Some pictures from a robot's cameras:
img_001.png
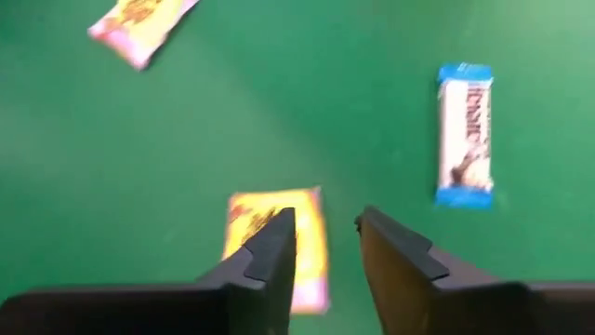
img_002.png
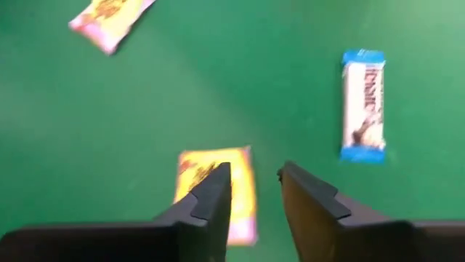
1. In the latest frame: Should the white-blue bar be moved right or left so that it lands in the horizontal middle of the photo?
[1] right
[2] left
[2] left
